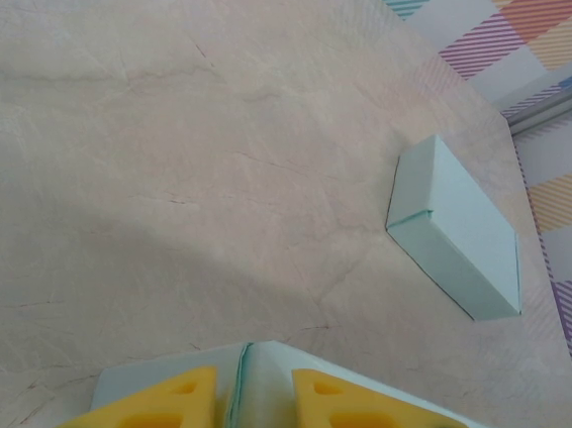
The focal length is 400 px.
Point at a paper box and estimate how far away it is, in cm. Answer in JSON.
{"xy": [444, 221], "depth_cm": 32.0}
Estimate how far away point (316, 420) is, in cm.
6.6
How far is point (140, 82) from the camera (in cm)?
22.6
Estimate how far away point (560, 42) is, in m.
0.572
